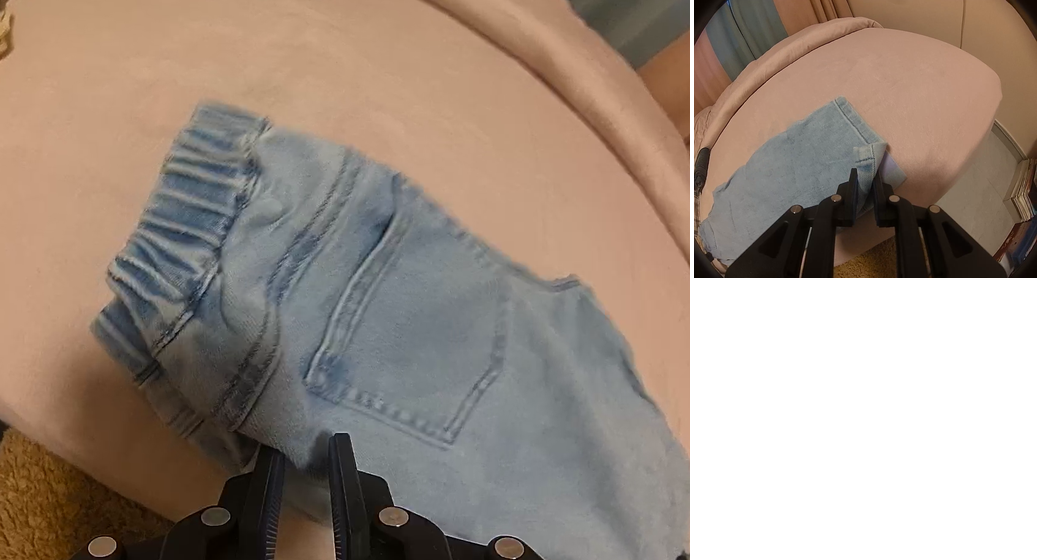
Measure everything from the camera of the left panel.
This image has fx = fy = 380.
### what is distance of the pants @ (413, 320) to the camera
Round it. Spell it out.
Twenty-one centimetres.

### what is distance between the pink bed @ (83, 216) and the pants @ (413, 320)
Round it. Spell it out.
Twenty centimetres.

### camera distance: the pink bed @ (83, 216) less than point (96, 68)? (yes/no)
Yes.

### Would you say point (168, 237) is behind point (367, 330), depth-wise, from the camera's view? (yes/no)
No.

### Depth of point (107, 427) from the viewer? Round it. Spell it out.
Fifteen centimetres.

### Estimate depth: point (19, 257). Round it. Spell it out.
Sixteen centimetres.

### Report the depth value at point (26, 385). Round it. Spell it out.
Fourteen centimetres.

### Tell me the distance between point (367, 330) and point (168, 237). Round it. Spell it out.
Eleven centimetres.

